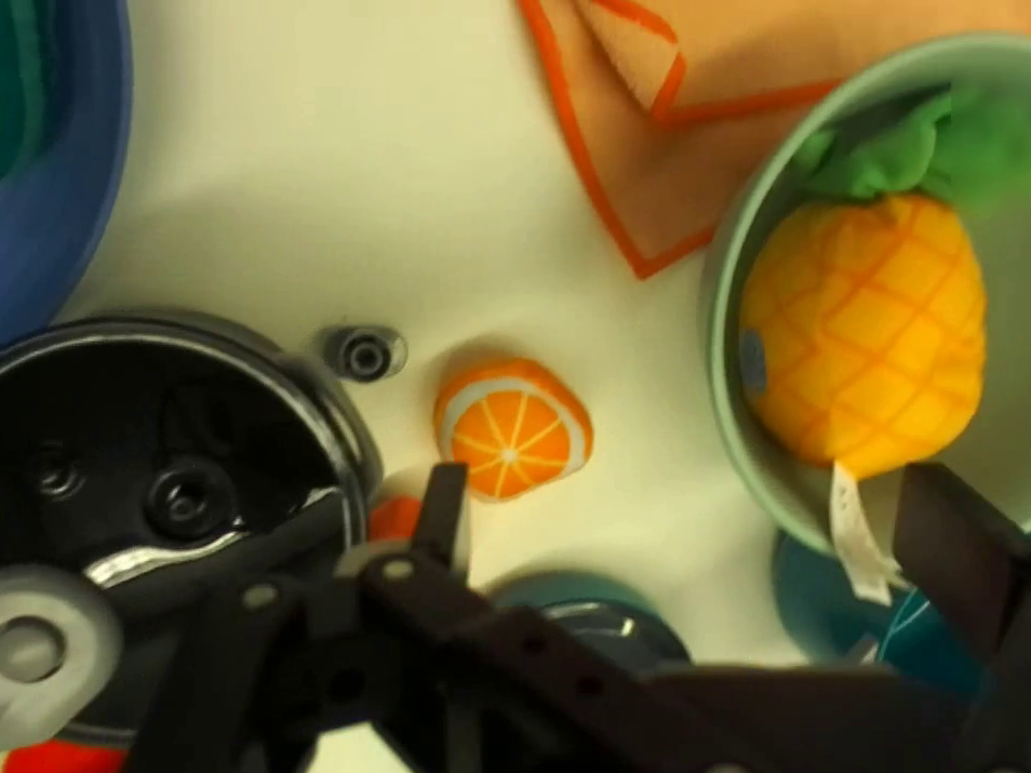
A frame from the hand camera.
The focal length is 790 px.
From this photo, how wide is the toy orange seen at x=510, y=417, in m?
0.053 meters.
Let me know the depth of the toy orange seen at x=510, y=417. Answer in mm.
279 millimeters.
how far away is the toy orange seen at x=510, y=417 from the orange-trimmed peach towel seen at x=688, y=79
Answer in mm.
144 millimeters.
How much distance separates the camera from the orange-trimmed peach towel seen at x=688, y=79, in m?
0.298 meters.
